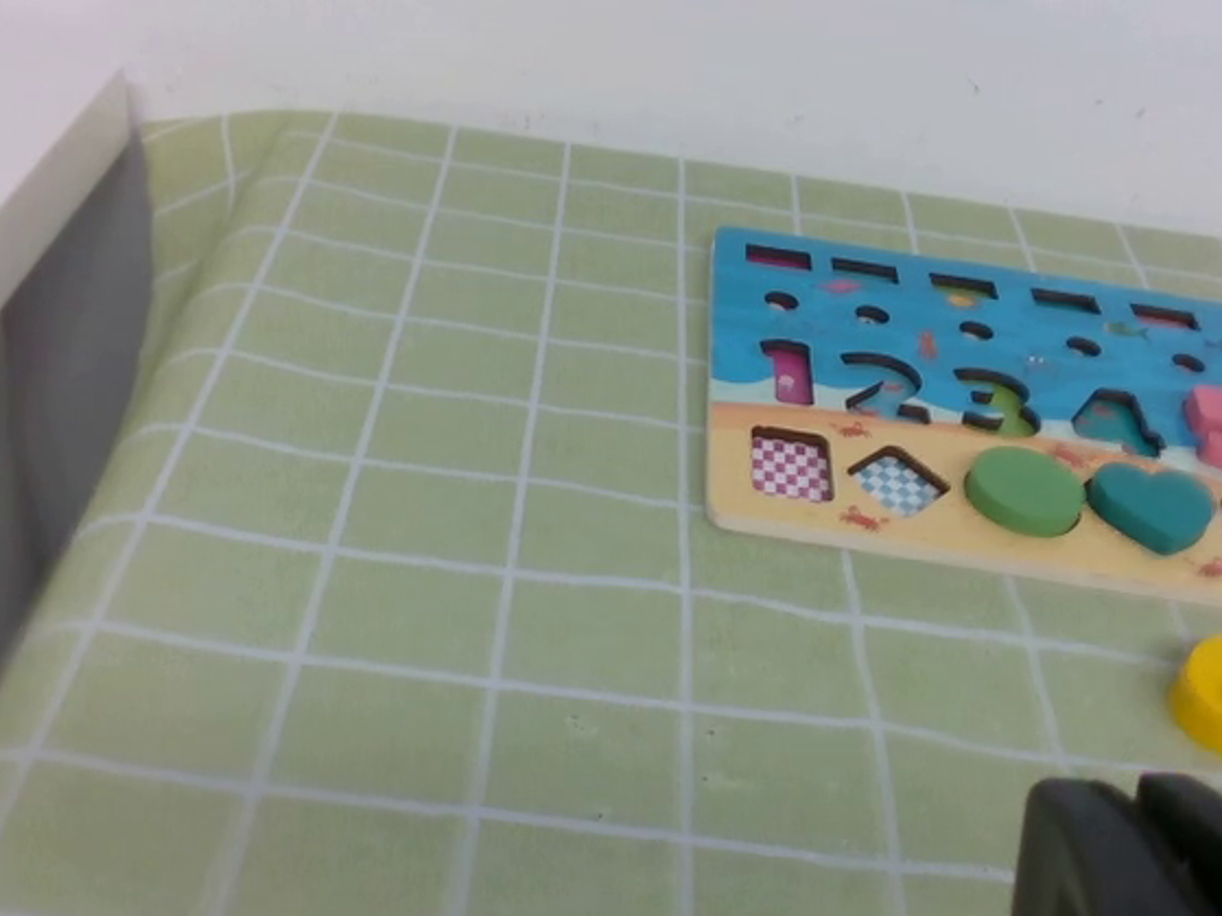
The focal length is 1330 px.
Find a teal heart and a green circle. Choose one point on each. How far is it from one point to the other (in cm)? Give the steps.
Teal heart: at (1164, 508), depth ~ 39.9 cm
Green circle: at (1021, 490), depth ~ 39.7 cm
Gap in the image plane ~ 4.3 cm
Depth gap = 39.9 - 39.7 = 0.2 cm
Distance = sqrt(gap in the image plane**2 + depth gap**2) = sqrt(4.3**2 + 0.2**2) = 4.3 cm
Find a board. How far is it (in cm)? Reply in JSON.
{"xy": [871, 370], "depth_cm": 44.8}
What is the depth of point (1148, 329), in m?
0.498
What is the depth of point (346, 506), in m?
0.358
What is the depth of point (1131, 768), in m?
0.331
